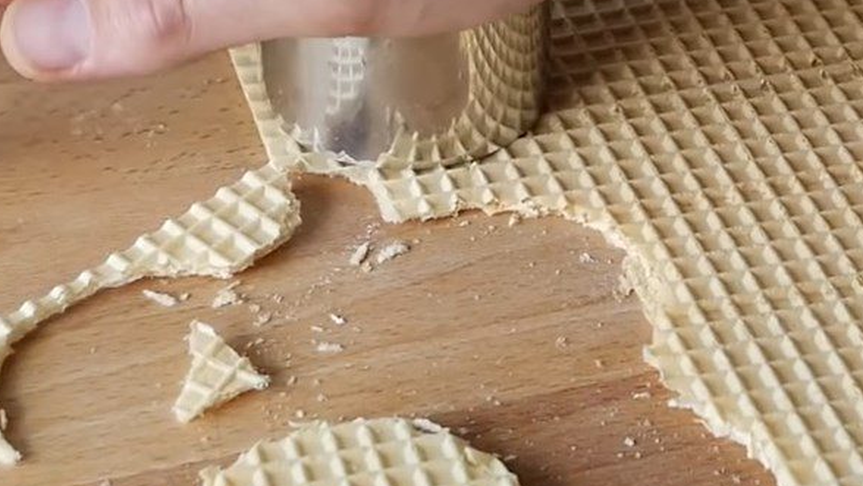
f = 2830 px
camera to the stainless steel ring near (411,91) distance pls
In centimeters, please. ~69 centimeters
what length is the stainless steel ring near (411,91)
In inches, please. ~3 inches
